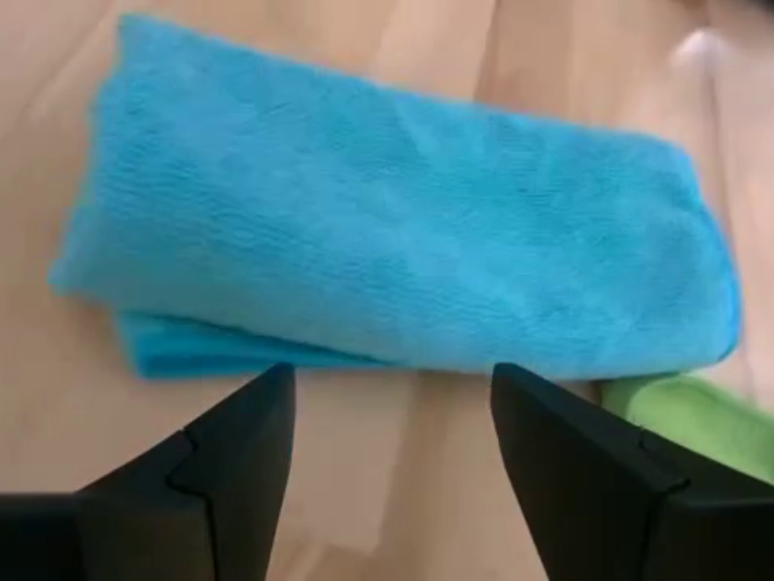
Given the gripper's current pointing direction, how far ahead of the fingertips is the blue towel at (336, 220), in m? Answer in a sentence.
The fingertips would come level with the blue towel at (336, 220) after a forward move of 0.042 m.

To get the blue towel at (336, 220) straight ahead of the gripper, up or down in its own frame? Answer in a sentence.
In the end effector's frame, pointing straight at the blue towel at (336, 220) requires the gripper to move up.

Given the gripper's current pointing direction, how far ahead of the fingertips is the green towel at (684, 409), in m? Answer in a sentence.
The fingertips would come level with the green towel at (684, 409) after a forward move of 0.057 m.

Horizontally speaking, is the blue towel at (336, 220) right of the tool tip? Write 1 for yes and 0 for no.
0

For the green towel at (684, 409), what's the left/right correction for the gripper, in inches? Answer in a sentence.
The arm's lateral step to align the jaws with the green towel at (684, 409) is 4.1 in right.

